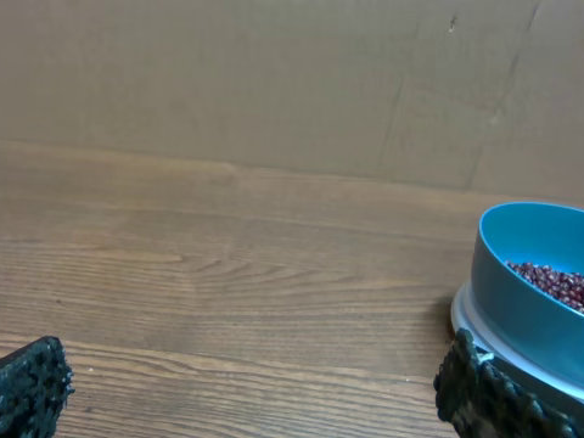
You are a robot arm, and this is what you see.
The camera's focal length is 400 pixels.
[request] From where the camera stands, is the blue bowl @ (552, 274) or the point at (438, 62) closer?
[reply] the blue bowl @ (552, 274)
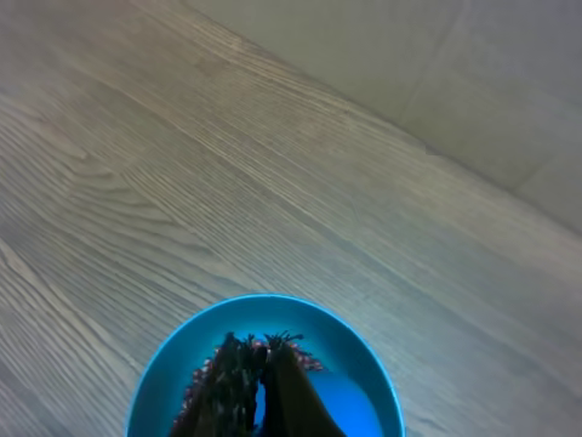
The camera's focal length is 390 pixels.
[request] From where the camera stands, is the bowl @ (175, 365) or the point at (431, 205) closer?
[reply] the bowl @ (175, 365)
